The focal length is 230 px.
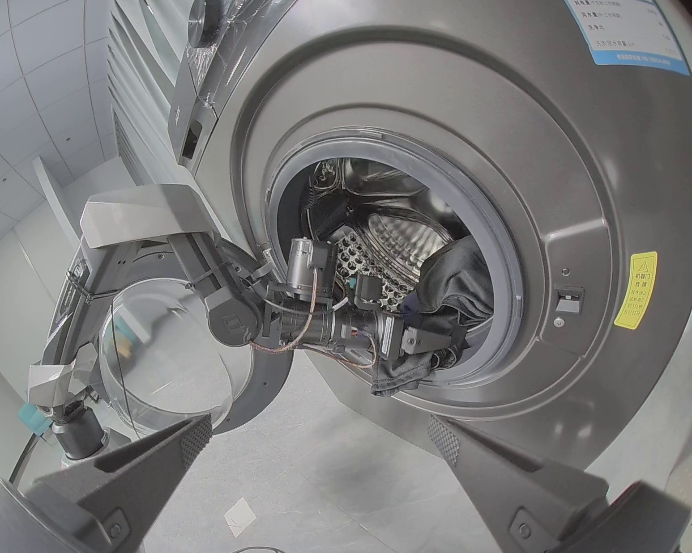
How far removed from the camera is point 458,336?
0.297 m

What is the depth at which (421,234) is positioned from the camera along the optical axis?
0.514 m

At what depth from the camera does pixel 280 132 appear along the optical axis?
0.207 meters

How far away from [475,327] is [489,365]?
9.1 cm

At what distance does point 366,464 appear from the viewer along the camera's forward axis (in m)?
0.468

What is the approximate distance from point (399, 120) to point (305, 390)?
83.8cm

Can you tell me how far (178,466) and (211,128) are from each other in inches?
13.51

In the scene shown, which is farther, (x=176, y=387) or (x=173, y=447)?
(x=176, y=387)

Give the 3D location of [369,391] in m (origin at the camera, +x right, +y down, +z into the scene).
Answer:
(0.052, 0.234, 0.442)

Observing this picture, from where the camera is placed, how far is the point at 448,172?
14.1 cm

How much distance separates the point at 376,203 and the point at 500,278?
435 millimetres

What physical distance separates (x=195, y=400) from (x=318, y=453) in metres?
0.372

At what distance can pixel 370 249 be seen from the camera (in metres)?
0.612

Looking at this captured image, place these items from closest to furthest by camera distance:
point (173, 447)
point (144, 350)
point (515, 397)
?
point (173, 447)
point (515, 397)
point (144, 350)

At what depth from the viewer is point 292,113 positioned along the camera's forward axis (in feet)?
0.607

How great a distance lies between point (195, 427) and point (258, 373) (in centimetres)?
37.5

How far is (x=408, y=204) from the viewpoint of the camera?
0.495 meters

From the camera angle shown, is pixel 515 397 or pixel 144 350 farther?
pixel 144 350

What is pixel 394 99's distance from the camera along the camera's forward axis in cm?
13.4

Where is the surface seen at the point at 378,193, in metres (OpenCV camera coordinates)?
(0.077, -0.192, 0.530)

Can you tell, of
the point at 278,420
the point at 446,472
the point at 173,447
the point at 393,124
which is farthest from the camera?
the point at 278,420

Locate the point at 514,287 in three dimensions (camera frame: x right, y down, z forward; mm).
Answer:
(123, 5, 152)

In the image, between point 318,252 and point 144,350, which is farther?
point 144,350
